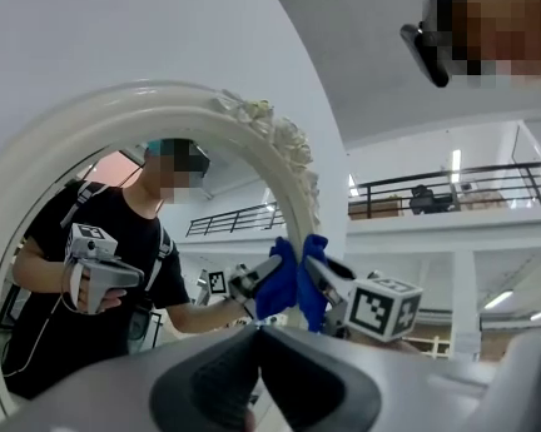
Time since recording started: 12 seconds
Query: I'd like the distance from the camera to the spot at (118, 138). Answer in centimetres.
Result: About 14.0 centimetres
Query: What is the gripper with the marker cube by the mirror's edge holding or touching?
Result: A blue cloth
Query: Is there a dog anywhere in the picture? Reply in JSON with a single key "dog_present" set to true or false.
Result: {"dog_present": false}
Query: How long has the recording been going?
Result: 12 seconds
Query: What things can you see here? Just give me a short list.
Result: Mirror, blue cloth, grippers, marker cubes, railing, person's reflection
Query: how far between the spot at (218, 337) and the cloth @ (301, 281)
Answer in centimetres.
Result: About 28.2 centimetres
